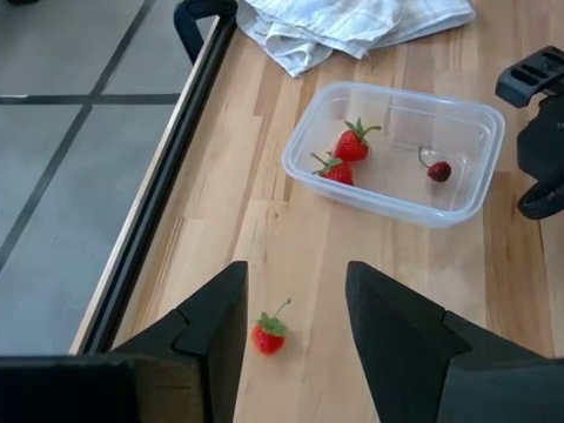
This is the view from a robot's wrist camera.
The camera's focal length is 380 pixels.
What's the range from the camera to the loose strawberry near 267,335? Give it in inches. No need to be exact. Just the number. 12
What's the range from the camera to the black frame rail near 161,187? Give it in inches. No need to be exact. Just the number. 17
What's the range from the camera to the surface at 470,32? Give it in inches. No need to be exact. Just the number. 18
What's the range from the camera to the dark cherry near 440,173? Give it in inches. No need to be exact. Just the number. 14
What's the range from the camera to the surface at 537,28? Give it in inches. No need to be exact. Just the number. 17
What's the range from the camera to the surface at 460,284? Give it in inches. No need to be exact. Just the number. 12
